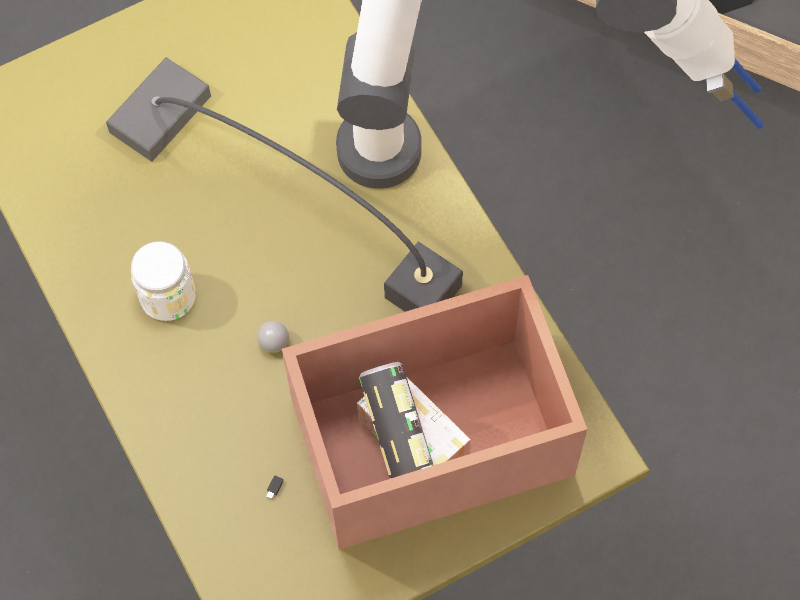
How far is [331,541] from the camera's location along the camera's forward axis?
2.106 meters

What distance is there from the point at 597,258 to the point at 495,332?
3.215 ft

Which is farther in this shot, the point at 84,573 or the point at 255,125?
the point at 84,573

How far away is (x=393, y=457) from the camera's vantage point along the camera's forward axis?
201.7 centimetres

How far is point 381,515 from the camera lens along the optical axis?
2.029 meters

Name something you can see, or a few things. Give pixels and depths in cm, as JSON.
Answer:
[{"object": "ball", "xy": [273, 336], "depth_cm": 217.1}]

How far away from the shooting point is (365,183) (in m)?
2.281

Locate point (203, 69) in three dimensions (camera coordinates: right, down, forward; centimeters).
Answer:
(-26.4, -31.0, 236.8)

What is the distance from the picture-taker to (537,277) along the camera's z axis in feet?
10.122

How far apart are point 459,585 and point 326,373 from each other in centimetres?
87.7

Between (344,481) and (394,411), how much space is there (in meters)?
0.160

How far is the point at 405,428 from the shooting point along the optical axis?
6.614ft

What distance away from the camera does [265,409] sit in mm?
2173

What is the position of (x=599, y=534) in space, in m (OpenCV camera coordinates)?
(0.329, 0.386, 2.899)

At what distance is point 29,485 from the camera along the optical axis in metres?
2.944

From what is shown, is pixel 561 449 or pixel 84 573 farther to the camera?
pixel 84 573

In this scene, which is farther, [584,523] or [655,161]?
[655,161]

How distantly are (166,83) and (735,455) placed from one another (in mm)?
1205
